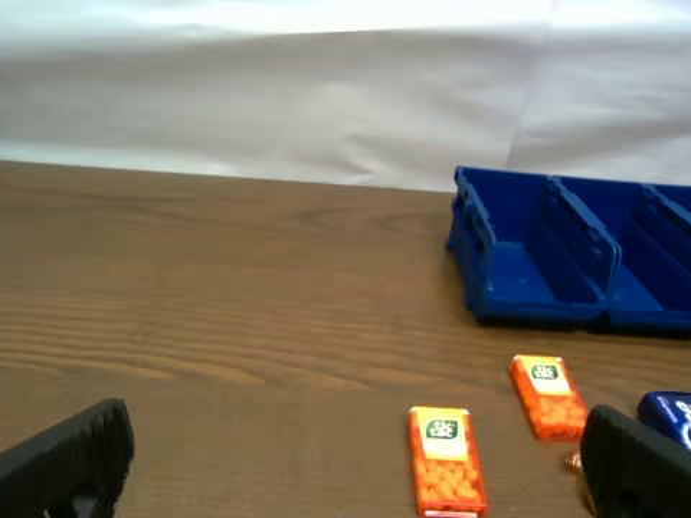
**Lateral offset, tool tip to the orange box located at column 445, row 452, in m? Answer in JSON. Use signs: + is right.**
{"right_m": 0.049}

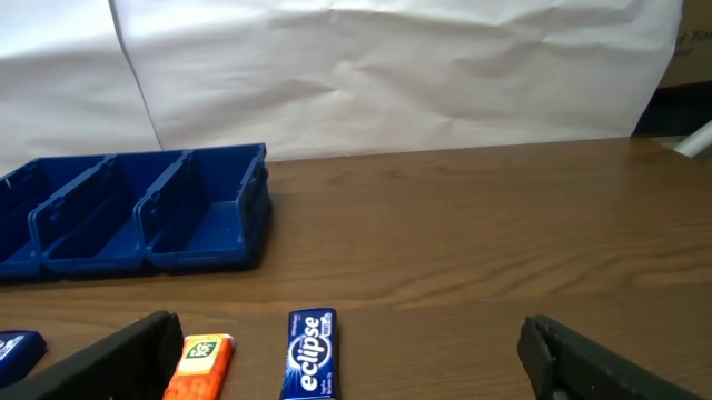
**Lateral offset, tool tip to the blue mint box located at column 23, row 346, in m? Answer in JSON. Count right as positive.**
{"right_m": -0.260}

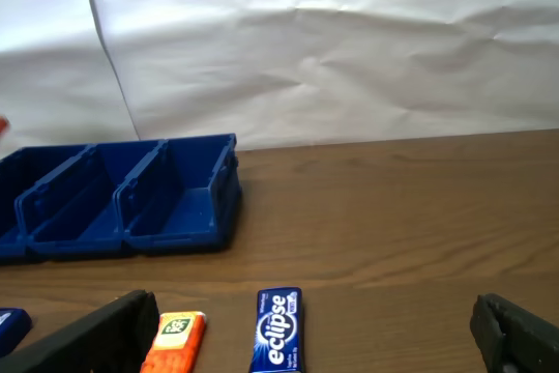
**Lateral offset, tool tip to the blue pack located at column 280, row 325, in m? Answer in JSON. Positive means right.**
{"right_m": -0.032}

